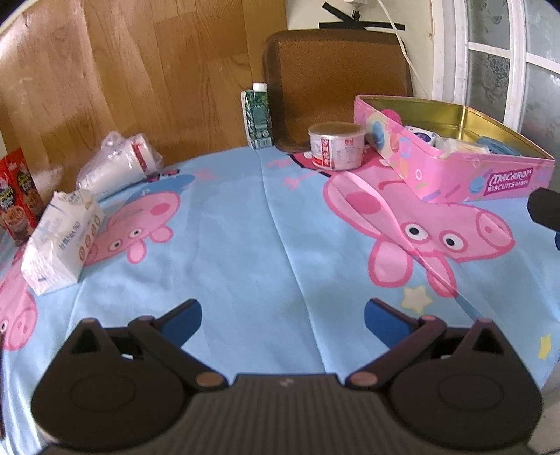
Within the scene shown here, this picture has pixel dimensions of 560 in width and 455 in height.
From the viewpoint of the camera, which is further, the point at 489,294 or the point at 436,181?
the point at 436,181

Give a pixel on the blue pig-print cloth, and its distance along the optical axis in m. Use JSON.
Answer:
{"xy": [245, 228], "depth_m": 0.280}

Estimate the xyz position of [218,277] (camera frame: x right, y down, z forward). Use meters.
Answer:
(-0.062, 0.034, 0.230)

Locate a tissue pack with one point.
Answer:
[60,242]

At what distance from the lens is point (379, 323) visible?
120 millimetres

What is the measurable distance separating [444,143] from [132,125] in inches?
23.44

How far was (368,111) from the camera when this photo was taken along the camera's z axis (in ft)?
1.287

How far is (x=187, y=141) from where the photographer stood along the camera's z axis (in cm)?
51.0

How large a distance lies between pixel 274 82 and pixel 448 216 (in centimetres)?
42.1

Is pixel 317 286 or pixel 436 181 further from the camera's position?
pixel 436 181

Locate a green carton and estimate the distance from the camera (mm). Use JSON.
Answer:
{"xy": [257, 117], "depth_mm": 461}

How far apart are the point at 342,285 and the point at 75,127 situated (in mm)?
630

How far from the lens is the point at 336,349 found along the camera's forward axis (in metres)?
0.168

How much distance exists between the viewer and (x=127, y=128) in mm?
454

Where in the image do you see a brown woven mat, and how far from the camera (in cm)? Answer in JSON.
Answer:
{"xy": [336, 84], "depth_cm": 49.1}

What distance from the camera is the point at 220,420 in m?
0.044

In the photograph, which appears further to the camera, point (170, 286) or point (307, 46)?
point (307, 46)

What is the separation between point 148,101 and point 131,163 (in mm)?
156

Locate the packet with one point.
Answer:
(425, 135)

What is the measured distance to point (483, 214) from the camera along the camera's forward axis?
25.4 cm

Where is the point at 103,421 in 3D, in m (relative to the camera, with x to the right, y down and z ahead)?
(-0.040, 0.040, 0.036)

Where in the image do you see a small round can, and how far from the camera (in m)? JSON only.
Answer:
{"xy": [337, 145], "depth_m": 0.338}

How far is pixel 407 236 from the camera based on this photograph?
23.9 centimetres
